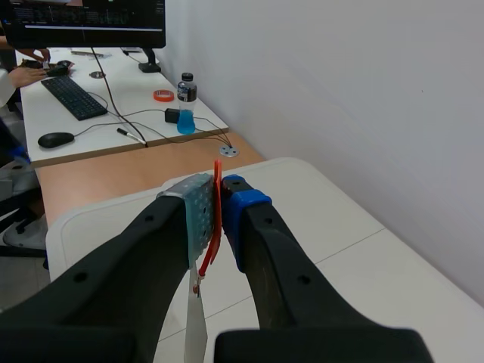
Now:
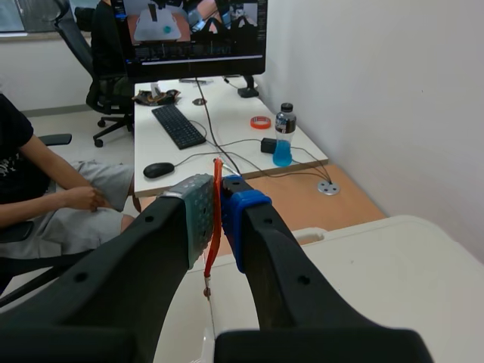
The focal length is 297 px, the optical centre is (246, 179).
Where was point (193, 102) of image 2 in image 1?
[91, 75]
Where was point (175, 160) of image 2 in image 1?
[75, 130]
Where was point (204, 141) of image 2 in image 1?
[105, 112]
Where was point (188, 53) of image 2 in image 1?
[82, 20]
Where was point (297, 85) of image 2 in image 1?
[197, 60]
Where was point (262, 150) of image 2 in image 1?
[167, 121]
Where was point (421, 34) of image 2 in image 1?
[294, 13]
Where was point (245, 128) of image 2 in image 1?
[148, 100]
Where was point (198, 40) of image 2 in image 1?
[92, 6]
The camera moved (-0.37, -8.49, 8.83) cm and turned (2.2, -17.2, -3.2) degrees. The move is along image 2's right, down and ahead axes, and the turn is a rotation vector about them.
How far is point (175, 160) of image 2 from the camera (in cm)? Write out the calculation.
Same point in image 1: (75, 130)
Lens distortion: small
Corrected for the turn = (75, 130) rotated by (-2.2, 17.2, 3.2) degrees = (182, 140)
Shift in y = 140 - 160 = -20 px
Pixels from centre = 140 - 179 = -39 px
Depth = (focal length * move down - pixels from centre * move ahead) / shift = (297 * (-8.49) - (-39) * 8.83) / (-20) = (-2521.53 - (-344.37)) / (-20) = -2177.16 / (-20) = 108.9 cm
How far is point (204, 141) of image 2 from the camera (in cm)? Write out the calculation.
Same point in image 1: (105, 112)
Lens distortion: small
Corrected for the turn = (105, 112) rotated by (-2.2, 17.2, 3.2) degrees = (207, 124)
Shift in y = 124 - 141 = -17 px
Pixels from centre = 124 - 179 = -55 px
Depth = (focal length * move down - pixels from centre * move ahead) / shift = (297 * (-8.49) - (-55) * 8.83) / (-17) = (-2521.53 - (-485.65)) / (-17) = -2035.88 / (-17) = 119.8 cm
